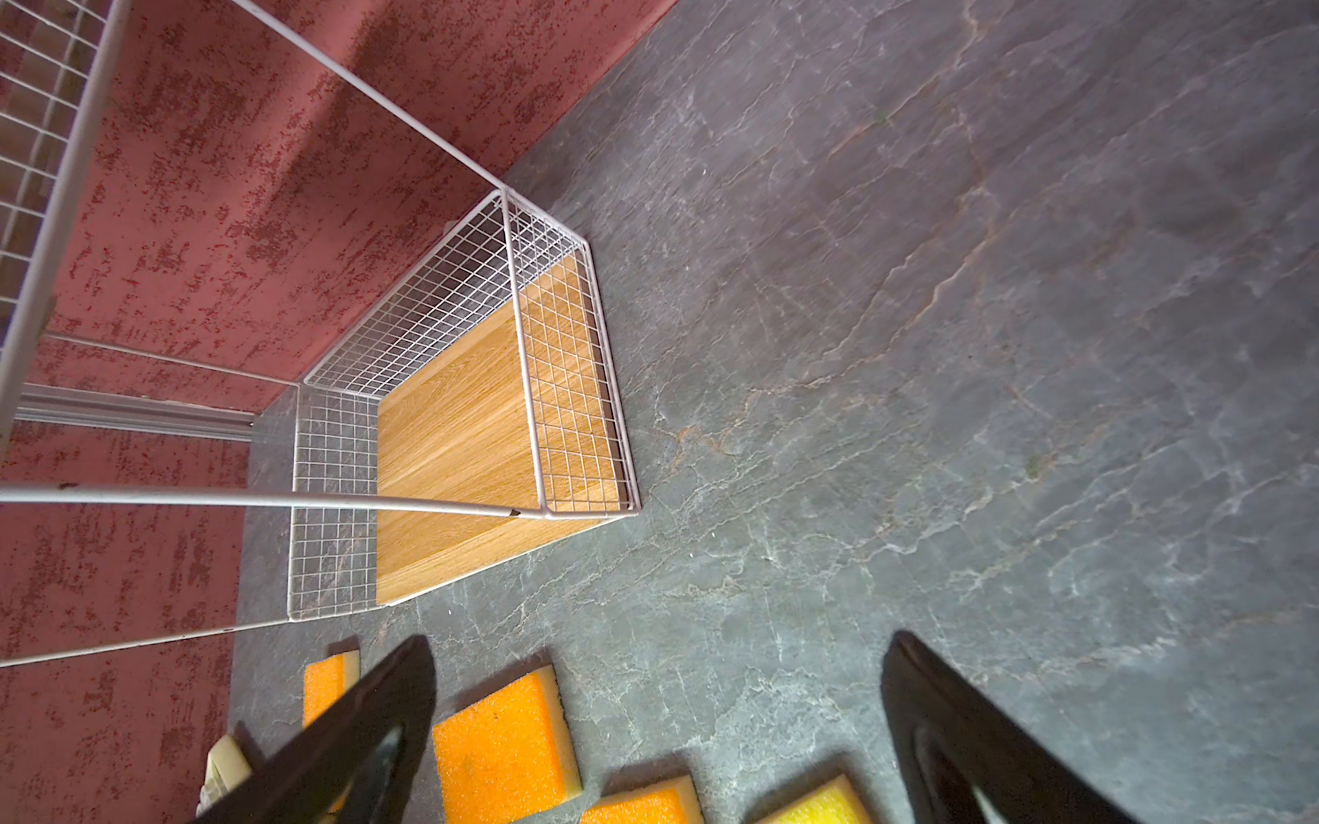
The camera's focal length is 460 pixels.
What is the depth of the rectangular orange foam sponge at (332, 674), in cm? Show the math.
Real size ≈ 7.3 cm
Edges: (303, 700), (358, 651)
Size in pixels = √((358 - 303)² + (700 - 651)²) = 74 px
Distance from the camera = focal length × real size / size in pixels = 460 × 7.3 / 74 = 45.4 cm
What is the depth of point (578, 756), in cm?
28.7
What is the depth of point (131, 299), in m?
0.51
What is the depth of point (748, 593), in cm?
24.5
